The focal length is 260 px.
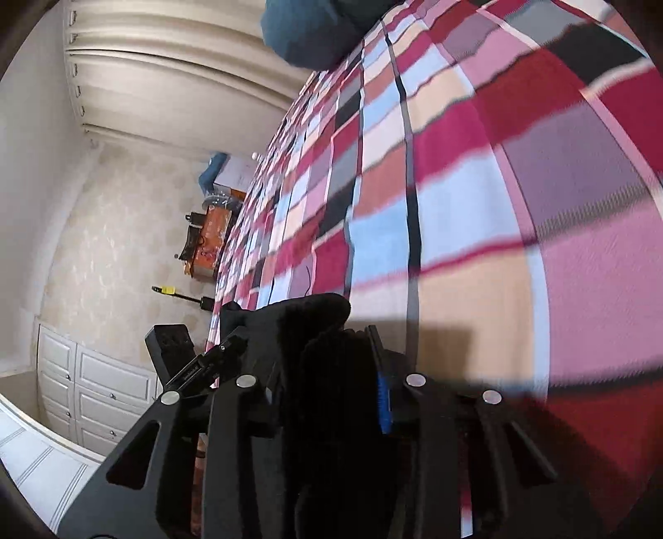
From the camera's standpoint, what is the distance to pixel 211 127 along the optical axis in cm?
152.7

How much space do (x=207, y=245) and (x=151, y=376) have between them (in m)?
1.235

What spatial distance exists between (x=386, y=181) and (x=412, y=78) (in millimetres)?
124

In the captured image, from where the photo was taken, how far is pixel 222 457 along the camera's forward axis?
0.145 ft

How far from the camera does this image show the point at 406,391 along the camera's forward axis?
73 millimetres

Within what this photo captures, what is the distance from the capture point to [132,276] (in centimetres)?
177.0

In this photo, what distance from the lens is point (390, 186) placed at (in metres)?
0.178

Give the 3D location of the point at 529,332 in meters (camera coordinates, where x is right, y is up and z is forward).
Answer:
(0.073, -0.024, 0.071)

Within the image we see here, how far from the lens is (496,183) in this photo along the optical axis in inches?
3.93

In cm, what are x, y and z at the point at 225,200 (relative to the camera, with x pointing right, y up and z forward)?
(-89.0, 56.3, 196.0)

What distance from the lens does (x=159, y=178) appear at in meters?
1.966

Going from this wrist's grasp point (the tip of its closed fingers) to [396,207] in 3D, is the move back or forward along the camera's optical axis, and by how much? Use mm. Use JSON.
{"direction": "forward", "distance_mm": 36}

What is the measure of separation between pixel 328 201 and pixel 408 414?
0.787ft

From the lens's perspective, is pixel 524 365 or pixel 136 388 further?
pixel 136 388

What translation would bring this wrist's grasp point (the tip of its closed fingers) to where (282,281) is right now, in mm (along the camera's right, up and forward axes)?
(-65, 18, 199)

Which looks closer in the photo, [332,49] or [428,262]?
[428,262]

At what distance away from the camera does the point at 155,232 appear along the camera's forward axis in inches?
75.57

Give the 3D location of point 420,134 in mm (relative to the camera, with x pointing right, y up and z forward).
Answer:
(66, 98, 162)

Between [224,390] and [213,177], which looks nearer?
[224,390]

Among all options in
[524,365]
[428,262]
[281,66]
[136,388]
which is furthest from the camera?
[136,388]

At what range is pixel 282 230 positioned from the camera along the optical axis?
401mm

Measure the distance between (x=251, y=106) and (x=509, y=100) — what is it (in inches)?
64.68

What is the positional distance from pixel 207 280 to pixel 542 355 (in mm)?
2344

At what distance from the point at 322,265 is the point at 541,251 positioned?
0.188 m

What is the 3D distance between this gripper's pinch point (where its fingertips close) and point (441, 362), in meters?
0.056

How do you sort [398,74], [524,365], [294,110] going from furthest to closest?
1. [294,110]
2. [398,74]
3. [524,365]

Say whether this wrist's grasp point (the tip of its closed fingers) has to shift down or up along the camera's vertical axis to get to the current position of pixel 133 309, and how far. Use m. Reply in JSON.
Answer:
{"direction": "down", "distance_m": 0.332}
